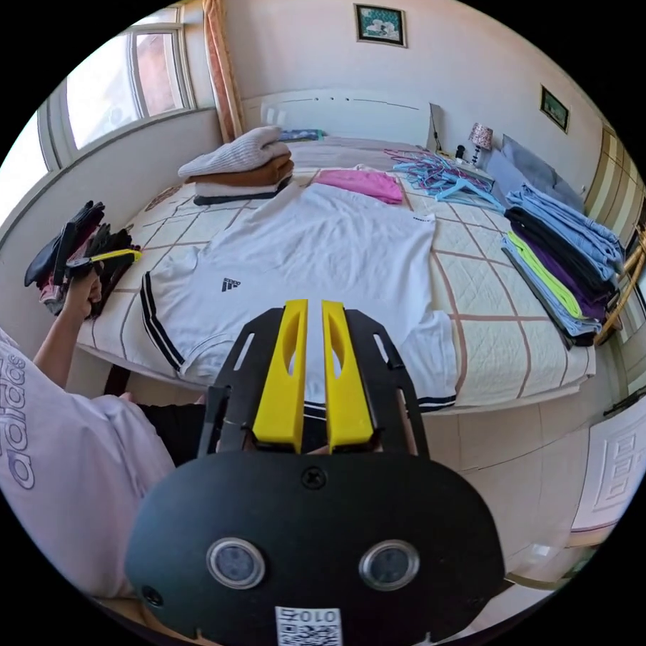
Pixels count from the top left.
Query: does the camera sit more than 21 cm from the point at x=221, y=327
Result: Yep.
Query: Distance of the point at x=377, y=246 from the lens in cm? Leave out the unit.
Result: 46.6
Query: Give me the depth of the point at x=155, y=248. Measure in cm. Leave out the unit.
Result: 54.2
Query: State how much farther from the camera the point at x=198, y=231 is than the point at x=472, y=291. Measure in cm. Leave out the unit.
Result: 16.6
